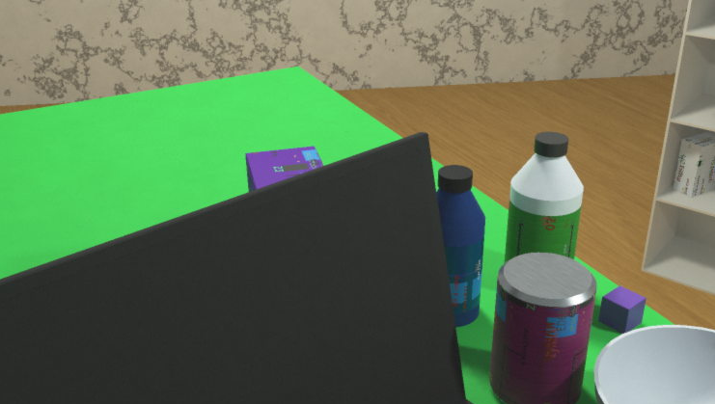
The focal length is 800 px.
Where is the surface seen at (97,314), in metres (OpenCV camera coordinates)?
(-0.141, 0.061, 0.434)

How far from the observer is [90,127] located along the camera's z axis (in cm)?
118.7

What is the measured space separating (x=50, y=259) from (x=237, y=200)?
1.485ft

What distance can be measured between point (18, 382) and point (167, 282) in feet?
0.304

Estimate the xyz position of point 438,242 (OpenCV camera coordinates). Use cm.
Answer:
(6.0, 3.0, 59.1)

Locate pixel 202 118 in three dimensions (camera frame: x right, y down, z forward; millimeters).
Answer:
(-236, -127, 1216)

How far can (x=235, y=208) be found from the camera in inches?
18.92

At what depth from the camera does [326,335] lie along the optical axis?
0.535 metres

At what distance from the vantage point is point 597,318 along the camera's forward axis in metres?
0.742

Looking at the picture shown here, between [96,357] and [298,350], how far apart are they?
13.5cm

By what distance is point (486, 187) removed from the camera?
281.4 centimetres

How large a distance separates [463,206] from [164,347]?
315 mm

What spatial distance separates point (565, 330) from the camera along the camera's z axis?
587 millimetres

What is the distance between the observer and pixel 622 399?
2.024 ft

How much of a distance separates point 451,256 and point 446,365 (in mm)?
117

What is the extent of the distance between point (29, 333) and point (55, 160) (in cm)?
72.1

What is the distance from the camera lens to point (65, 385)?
16.85 inches

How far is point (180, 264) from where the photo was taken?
46.2 cm
